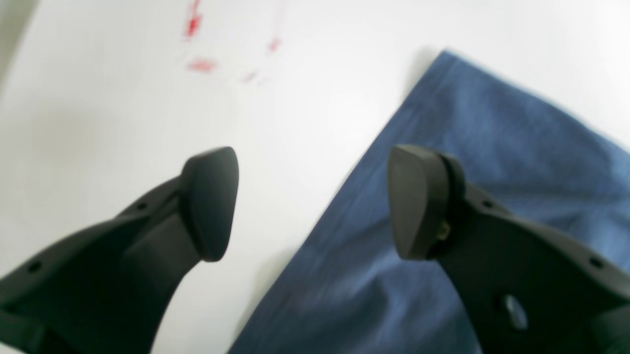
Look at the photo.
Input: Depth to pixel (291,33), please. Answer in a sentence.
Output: Pixel (291,33) sits 0.264 metres from the camera.
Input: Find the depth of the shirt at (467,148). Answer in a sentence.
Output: From where the picture was taken, the shirt at (467,148) is about 0.263 metres away.
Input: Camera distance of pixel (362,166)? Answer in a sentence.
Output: Pixel (362,166) has a depth from the camera of 0.249 metres.
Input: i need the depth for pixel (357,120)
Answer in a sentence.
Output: The z-distance from the camera to pixel (357,120) is 0.260 metres.
